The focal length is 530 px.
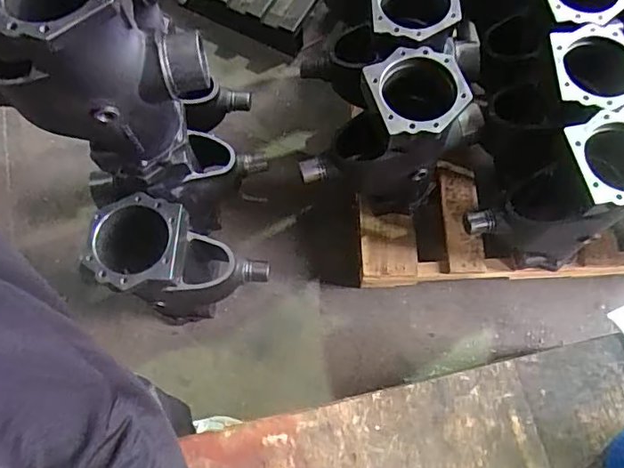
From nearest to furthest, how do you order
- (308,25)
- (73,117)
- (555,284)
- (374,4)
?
(73,117)
(374,4)
(555,284)
(308,25)

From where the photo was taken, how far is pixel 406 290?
1405mm

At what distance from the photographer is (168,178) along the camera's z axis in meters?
1.15

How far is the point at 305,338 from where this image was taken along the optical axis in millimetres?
1397

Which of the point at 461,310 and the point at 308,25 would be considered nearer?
the point at 461,310

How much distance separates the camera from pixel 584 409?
81.7 centimetres

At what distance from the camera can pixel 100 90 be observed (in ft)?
2.86

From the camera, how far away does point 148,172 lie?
3.632 ft

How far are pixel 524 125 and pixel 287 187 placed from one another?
0.69 metres

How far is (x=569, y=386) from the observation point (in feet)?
2.72

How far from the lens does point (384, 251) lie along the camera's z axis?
130.2cm

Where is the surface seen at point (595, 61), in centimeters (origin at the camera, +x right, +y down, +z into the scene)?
(52.4, -31.7, 95.7)

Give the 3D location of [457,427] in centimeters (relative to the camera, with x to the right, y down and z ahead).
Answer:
(22.9, 30.5, 82.6)

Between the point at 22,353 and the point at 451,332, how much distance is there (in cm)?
122.1

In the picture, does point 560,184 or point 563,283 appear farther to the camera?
point 563,283

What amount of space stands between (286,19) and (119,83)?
2.815 ft

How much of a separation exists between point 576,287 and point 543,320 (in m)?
0.13

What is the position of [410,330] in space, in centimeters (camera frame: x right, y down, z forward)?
(25.7, 25.1, 136.6)

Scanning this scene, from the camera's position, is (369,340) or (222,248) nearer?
(222,248)

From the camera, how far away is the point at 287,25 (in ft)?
5.34

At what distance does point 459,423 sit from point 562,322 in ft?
2.14

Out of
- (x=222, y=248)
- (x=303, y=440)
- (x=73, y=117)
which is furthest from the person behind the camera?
(x=222, y=248)

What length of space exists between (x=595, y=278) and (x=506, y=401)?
68.3cm
